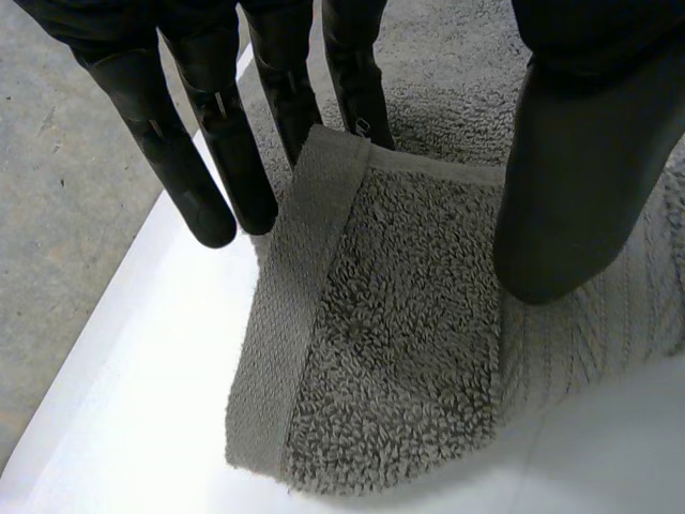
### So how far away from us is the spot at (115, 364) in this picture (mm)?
357 mm

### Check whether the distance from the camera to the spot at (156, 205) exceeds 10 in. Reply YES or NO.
YES

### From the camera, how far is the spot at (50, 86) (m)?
0.469 m

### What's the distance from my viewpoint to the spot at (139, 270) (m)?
0.450 m

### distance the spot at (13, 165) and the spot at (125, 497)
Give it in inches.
15.5 in

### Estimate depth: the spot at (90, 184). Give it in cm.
50.4 cm

